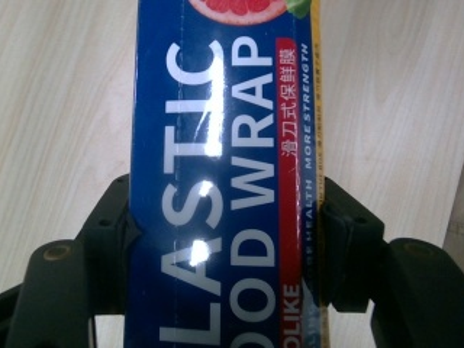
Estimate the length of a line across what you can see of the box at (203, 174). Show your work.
Physical size ≈ 5.0 cm
Edge pixels: (131, 174), (321, 174)
Apparent size = 321 − 131 = 190 px
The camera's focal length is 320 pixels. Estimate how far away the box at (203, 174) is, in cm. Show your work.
Distance = focal length × physical size ÷ apparent size = 320 × 5.0 ÷ 190 = 8.4 cm
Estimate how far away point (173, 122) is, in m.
0.084
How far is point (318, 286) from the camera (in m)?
0.077
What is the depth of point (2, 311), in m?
0.067
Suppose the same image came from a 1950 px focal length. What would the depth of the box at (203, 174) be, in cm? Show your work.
Distance = focal length × physical size ÷ apparent size = 1950 × 5.0 ÷ 190 = 51.3 cm
